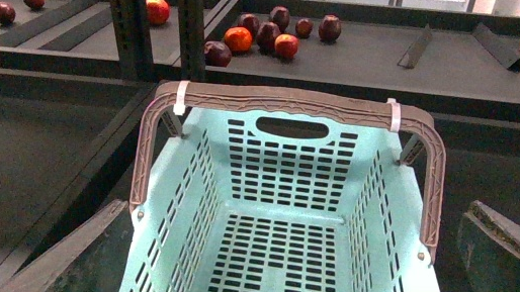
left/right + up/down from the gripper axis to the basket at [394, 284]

12.8 cm right and 26.6 cm down

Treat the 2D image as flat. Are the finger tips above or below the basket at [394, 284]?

above

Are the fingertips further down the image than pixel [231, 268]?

no

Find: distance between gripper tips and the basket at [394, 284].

35.1 cm

